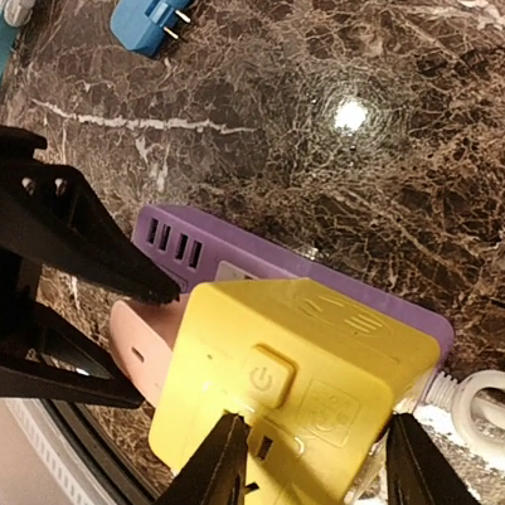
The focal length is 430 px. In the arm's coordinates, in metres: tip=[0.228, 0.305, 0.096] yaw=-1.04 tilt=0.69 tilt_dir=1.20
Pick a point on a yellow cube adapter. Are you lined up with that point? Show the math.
Yellow cube adapter: pixel (285, 353)
Going straight down, the gripper lands at: (318, 434)
Error right in the image ≈ -0.007 m
Error up in the image ≈ 0.020 m
Image right, in the arm's axes = (cos(yaw), sin(yaw)) = (cos(-1.04), sin(-1.04)) = (0.506, -0.862)
Image up, in the arm's axes = (-sin(yaw), cos(yaw)) = (0.862, 0.506)
Move = error right × image right + error up × image up = -0.007 × (0.506, -0.862) + 0.020 × (0.862, 0.506) = (0.014, 0.016) m
New position = tip + move = (0.228, 0.305) + (0.014, 0.016) = (0.242, 0.321) m
Distance to move = √(0.014² + 0.016²) = 0.021 m
Lined up (within 0.02 m)? 0.021 ≥ 0.02, so no
